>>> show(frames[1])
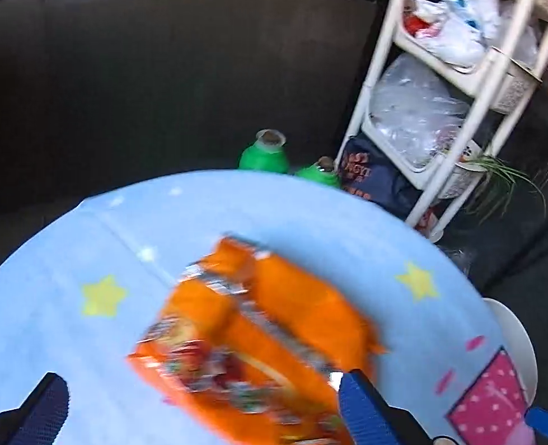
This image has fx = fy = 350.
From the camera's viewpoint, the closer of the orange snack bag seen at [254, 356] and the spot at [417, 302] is the orange snack bag seen at [254, 356].
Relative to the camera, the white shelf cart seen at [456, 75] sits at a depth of 634 mm.
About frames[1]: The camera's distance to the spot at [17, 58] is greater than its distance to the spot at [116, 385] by 394 mm.
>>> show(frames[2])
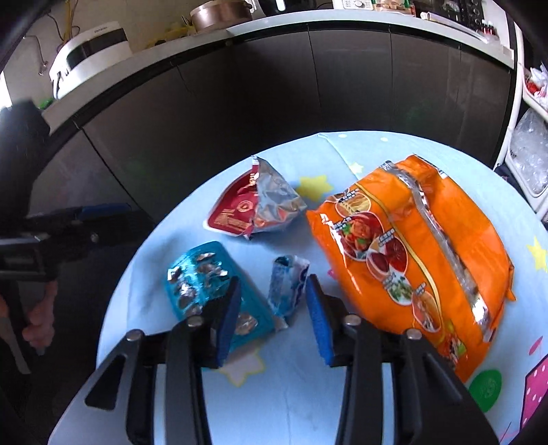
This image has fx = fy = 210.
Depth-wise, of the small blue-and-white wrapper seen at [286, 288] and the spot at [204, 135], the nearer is the small blue-and-white wrapper seen at [286, 288].
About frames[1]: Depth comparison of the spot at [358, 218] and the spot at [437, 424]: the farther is the spot at [358, 218].
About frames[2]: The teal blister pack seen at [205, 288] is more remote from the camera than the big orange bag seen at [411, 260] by 43 mm.
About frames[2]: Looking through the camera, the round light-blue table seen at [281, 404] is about 99 mm away.
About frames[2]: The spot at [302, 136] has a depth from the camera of 899 mm.
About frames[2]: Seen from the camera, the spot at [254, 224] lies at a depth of 146 mm.
